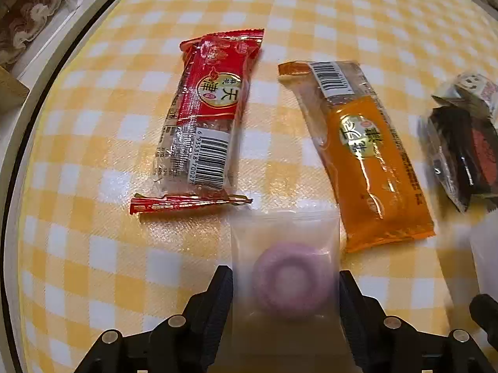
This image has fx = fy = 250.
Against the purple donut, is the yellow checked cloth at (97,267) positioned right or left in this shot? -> left
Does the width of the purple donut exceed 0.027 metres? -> yes
